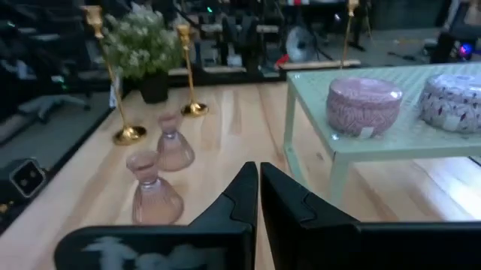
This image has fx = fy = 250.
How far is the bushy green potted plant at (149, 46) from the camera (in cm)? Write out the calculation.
True span ~ 14.3 cm
Edges: (120, 71), (169, 30)
Span in pixels = sqrt((169 - 120)**2 + (71 - 30)**2) = 64 px
Depth = focal length * true span / span in pixels = 250 * 14.3 / 64 = 55.9 cm
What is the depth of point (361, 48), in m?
3.278
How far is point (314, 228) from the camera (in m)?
0.056
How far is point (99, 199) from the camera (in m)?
0.354
